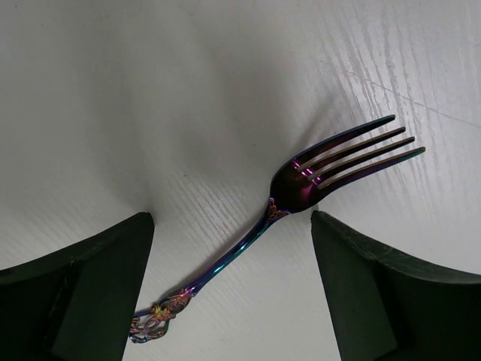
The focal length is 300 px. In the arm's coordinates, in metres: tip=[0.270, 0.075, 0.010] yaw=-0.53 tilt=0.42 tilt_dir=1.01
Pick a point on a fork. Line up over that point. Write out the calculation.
Fork: pixel (303, 182)
Spot straight below the gripper: (231, 215)
Offset right in the picture ≈ 0.035 m
Offset up in the picture ≈ 0.020 m
Picture right, in the arm's axes = (cos(yaw), sin(yaw)) = (cos(-0.53), sin(-0.53)) = (0.863, -0.506)
Picture up, in the arm's axes = (-sin(yaw), cos(yaw)) = (0.506, 0.863)
Move = offset right · picture right + offset up · picture up = 0.035 · (0.863, -0.506) + 0.020 · (0.506, 0.863) = (0.040, 0.000) m
New position = tip + move = (0.270, 0.075) + (0.040, 0.000) = (0.310, 0.075) m
Length of the move = √(0.040² + 0.000²) = 0.040 m
Lined up before the move (within 0.02 m)? 0.040 ≥ 0.02, so no
